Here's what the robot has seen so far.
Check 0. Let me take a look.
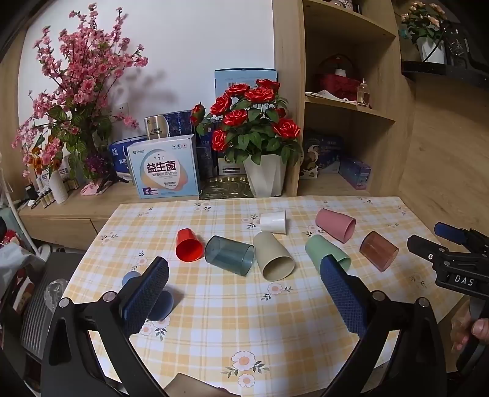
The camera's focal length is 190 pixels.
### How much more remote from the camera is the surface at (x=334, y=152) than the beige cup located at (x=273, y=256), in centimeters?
around 51.2 cm

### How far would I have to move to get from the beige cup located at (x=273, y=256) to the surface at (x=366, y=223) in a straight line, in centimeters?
around 39.1 cm

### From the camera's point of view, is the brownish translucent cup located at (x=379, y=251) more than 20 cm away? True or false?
true

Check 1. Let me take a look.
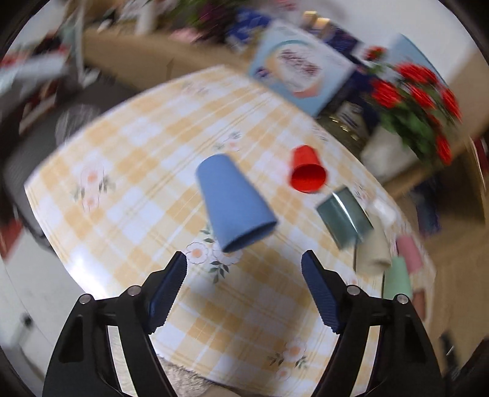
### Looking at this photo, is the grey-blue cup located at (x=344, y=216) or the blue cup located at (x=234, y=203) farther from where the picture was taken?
the grey-blue cup

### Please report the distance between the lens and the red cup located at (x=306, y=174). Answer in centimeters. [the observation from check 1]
around 33.4 cm

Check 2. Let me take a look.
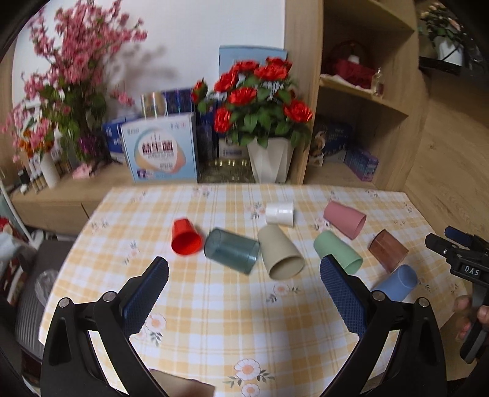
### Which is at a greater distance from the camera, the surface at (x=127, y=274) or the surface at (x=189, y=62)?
the surface at (x=189, y=62)

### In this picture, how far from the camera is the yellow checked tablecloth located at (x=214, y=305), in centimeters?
around 29.5 cm

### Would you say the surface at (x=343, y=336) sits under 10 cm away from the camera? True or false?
false

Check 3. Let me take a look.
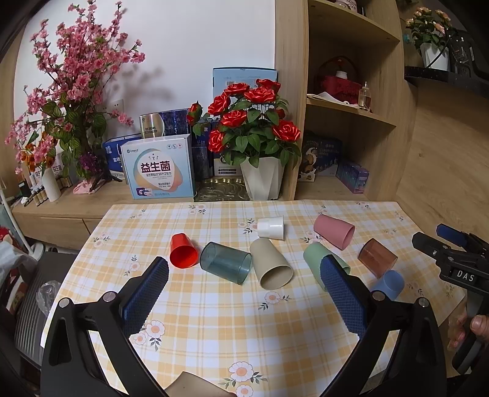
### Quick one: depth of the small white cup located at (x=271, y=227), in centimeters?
around 46.2 cm

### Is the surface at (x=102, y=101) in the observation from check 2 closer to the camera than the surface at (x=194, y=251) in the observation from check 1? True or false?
false

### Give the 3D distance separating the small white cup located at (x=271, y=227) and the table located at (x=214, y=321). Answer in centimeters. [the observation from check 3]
around 25.9 cm

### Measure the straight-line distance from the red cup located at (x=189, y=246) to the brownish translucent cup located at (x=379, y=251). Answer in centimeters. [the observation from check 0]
around 46.8 cm

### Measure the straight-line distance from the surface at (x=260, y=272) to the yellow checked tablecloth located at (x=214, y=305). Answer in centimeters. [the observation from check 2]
around 11.4 cm

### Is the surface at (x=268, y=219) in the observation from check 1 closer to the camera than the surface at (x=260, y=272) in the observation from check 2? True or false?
true

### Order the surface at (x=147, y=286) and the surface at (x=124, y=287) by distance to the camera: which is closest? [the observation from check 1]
the surface at (x=147, y=286)

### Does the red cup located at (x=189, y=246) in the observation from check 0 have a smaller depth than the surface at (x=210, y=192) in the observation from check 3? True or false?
true

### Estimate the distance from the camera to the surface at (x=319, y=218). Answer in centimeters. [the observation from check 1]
around 31.3 cm

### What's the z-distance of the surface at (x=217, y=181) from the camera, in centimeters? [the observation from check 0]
around 84.6 cm

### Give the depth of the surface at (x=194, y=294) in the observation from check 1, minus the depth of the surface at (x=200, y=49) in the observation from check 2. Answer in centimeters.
-41.4 cm

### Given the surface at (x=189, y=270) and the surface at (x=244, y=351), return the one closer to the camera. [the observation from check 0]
the surface at (x=244, y=351)

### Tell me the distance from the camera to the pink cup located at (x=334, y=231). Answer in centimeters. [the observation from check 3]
around 44.4 cm

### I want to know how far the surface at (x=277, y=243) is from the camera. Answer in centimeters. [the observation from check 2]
around 33.8 cm

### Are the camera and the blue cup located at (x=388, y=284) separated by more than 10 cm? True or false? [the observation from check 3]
true

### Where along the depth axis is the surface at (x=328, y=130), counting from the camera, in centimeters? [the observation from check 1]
around 54.7 cm

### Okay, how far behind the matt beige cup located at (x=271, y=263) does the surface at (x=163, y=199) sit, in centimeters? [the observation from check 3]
around 36.5 cm

